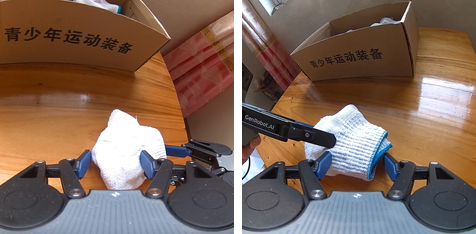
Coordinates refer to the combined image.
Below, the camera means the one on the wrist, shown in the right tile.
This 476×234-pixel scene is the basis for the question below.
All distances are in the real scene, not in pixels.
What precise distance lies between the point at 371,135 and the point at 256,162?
844 millimetres

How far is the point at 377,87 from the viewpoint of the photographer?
24.9 cm

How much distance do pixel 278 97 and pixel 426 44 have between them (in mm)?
1461

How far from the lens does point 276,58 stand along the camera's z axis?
0.93 meters

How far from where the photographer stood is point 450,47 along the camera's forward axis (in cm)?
23.7

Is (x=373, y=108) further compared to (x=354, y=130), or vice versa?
(x=373, y=108)

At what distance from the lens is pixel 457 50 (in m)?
0.23

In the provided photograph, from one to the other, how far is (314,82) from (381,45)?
0.24 m

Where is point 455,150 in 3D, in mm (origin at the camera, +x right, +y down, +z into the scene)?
(122, 41, 132)

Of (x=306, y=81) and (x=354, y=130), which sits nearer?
(x=354, y=130)

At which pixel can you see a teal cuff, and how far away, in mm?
[377, 153], 131 mm

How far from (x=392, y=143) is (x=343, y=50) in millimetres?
192

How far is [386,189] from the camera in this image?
0.477 feet

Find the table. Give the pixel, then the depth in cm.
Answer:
(433, 107), 17.9 cm

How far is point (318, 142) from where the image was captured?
14.2 cm

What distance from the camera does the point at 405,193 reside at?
0.05 meters

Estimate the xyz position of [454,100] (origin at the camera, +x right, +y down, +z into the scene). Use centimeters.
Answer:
(14.9, -2.7, 16.9)

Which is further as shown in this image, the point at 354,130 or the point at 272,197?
the point at 354,130

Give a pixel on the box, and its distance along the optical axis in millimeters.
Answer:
(361, 63), 250 millimeters

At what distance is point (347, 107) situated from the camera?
0.17 meters
